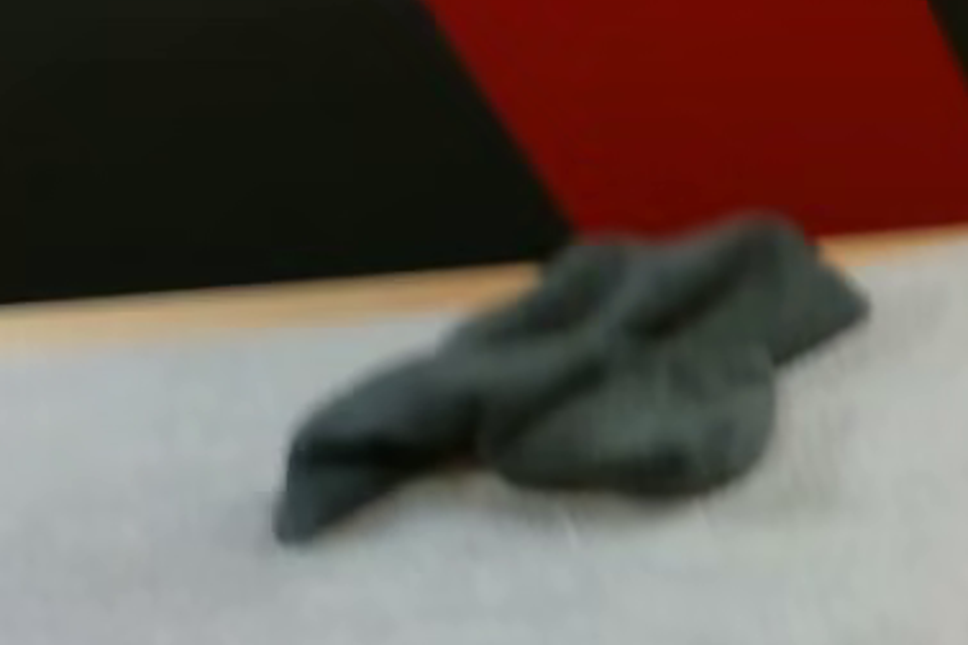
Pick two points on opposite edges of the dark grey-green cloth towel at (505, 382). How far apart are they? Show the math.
Real size ≈ 21.9 cm
Opposite edges: (313, 409), (823, 340)
Size in pixels = √((823 - 313)² + (409 - 340)²) = 515 px
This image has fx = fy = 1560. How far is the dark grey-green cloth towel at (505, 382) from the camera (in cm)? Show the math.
Depth = focal length × real size / size in pixels = 1560 × 21.9 / 515 = 66.3 cm
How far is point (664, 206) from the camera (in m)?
0.975
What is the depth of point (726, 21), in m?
0.916
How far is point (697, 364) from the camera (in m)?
0.634
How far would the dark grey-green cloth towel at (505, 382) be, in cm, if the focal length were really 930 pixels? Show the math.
Depth = focal length × real size / size in pixels = 930 × 21.9 / 515 = 39.5 cm
